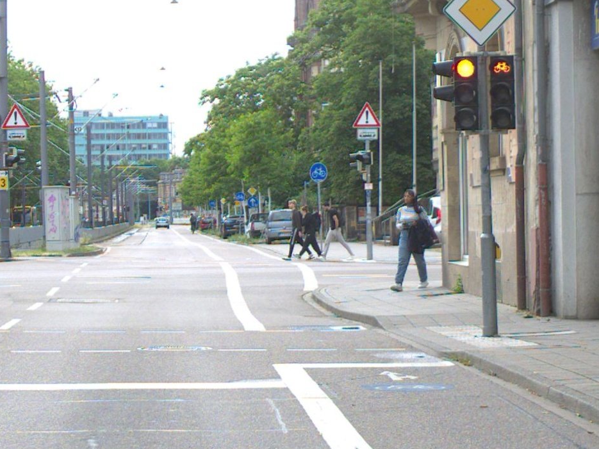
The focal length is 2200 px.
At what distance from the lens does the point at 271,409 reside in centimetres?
1593

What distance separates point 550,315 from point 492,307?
1629 mm

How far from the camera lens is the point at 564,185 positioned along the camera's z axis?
26.8m

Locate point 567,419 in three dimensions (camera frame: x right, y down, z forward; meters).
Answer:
(1.86, 1.34, 15.31)

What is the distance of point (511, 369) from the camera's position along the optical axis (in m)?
19.0

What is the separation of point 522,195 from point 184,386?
12.4 meters

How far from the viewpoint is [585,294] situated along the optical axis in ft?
86.7

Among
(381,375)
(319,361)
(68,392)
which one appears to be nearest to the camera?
(68,392)

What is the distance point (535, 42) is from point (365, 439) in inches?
553

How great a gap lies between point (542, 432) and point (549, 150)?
13113mm

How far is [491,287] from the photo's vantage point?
1294 inches

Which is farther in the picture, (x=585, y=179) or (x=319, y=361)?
(x=585, y=179)

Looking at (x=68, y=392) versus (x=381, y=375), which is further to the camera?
(x=381, y=375)

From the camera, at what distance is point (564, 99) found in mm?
26917

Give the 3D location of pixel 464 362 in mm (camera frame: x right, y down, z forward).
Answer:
(1509, 1253, 20171)

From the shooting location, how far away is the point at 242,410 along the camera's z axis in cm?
1602

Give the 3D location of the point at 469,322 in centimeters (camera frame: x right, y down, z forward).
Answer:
(205, 117, 2656)

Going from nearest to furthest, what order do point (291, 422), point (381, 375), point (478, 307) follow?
point (291, 422) < point (381, 375) < point (478, 307)

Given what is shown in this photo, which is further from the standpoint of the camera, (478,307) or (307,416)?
(478,307)

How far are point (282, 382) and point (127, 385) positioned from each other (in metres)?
1.28

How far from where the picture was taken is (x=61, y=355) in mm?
21382

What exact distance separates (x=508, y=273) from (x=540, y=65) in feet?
13.6

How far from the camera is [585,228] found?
26.4 metres
